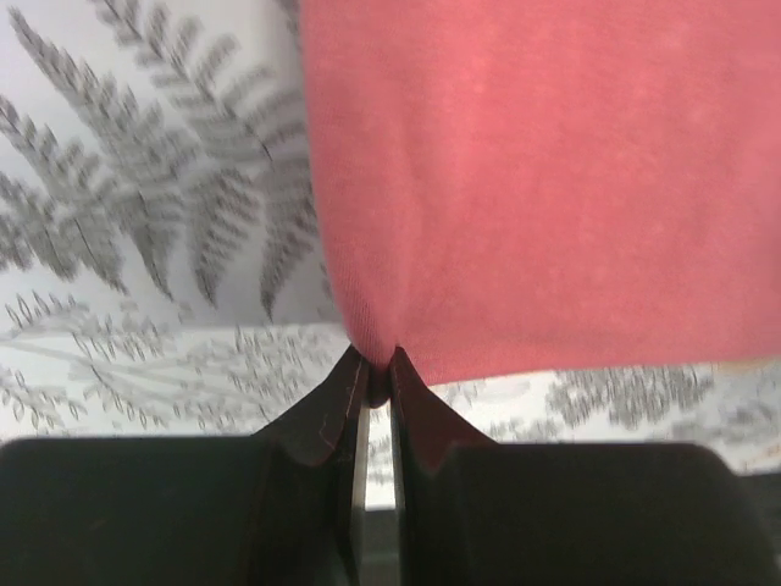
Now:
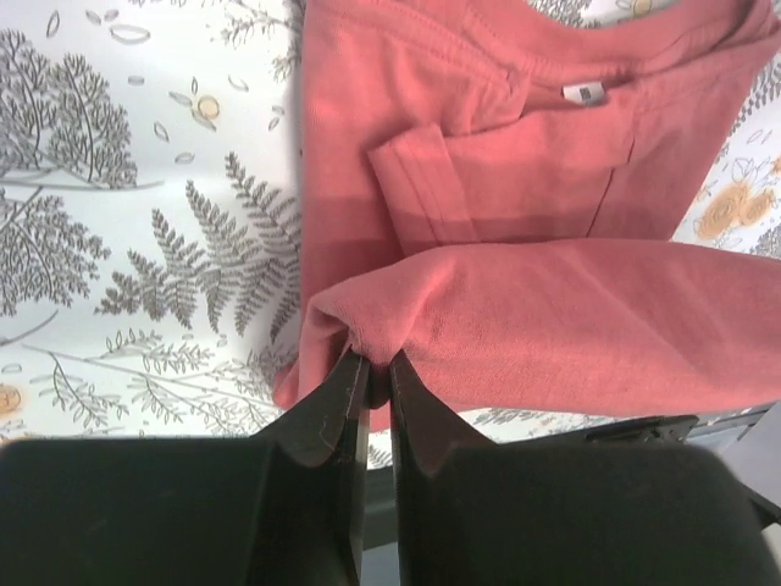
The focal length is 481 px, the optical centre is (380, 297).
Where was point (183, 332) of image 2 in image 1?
[119, 299]
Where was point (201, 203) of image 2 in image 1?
[57, 61]
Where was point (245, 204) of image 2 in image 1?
[140, 58]
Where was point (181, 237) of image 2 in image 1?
[48, 133]
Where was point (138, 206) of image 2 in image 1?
out of view
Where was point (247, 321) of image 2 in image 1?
[215, 282]
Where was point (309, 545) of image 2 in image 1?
on the gripper
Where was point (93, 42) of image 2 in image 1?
out of view
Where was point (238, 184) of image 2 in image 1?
[111, 15]
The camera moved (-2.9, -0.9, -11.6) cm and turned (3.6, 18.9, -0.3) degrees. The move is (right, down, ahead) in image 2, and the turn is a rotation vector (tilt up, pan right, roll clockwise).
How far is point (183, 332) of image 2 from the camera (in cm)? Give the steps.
In image 1: (119, 299)
Lens distortion: small
Without the rotation = (119, 299) rotated by (-3.6, -18.9, 0.3) degrees = (-144, 332)
Shift in x = -144 - 183 = -327 px
Pixels from centre = -144 - 380 = -524 px
Depth = (focal length * move right - pixels from centre * move ahead) / shift = (481 * (-2.9) - (-524) * (-11.6)) / (-327) = (-1394.9 - 6078.4) / (-327) = -7473.3 / (-327) = 22.9 cm
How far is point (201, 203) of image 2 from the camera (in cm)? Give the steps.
In image 1: (57, 61)
Lens distortion: small
Without the rotation = (57, 61) rotated by (-3.6, -18.9, 0.3) degrees = (-231, 18)
Shift in x = -231 - 201 = -432 px
Pixels from centre = -231 - 380 = -611 px
Depth = (focal length * move right - pixels from centre * move ahead) / shift = (481 * (-2.9) - (-611) * (-11.6)) / (-432) = (-1394.9 - 7087.6) / (-432) = -8482.5 / (-432) = 19.6 cm
